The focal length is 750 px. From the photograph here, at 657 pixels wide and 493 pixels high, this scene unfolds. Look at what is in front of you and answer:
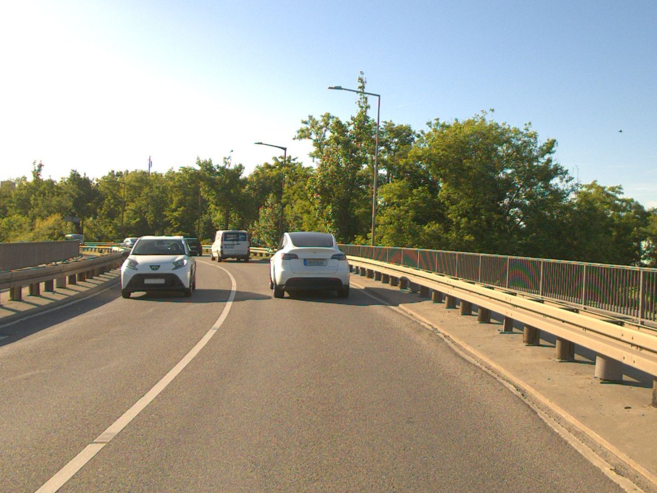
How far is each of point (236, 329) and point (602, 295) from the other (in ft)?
23.2

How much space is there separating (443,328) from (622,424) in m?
6.44

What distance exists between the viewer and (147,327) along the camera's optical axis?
513 inches

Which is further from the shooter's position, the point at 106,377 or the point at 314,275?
the point at 314,275

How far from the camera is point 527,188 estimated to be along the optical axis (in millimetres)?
39435

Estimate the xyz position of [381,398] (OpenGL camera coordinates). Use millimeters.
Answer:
(522, -1413, -7327)

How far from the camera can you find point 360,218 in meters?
52.4

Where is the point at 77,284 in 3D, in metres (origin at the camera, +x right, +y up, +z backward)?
(-7.25, -1.03, -22.16)

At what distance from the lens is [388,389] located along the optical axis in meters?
7.69

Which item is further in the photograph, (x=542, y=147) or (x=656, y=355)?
(x=542, y=147)

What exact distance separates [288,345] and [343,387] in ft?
10.3

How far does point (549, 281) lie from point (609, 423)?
1168 cm

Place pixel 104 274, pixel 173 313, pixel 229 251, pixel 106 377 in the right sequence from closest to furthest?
1. pixel 106 377
2. pixel 173 313
3. pixel 104 274
4. pixel 229 251

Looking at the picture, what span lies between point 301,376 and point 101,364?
8.53 feet

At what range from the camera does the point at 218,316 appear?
583 inches

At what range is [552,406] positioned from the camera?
6776 millimetres

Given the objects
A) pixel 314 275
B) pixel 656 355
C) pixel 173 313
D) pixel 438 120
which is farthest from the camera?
pixel 438 120

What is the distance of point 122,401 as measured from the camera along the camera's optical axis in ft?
23.7

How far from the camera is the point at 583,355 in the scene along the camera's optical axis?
926 centimetres

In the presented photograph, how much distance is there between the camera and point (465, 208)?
125ft

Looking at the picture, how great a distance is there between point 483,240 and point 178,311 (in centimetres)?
2708

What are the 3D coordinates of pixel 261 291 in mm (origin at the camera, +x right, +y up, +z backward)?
(-1872, -1209, -21295)
